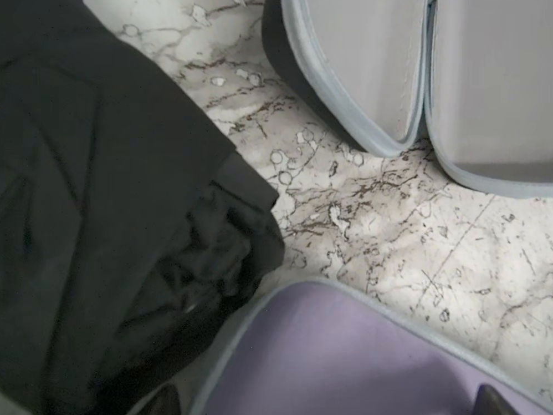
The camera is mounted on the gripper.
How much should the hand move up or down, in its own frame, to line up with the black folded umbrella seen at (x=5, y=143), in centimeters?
Move the gripper 6.4 cm up.
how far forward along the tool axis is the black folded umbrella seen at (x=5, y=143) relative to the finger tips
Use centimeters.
0.6 cm.
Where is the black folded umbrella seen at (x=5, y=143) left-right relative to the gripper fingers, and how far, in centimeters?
6.1 cm to the left, roughly.
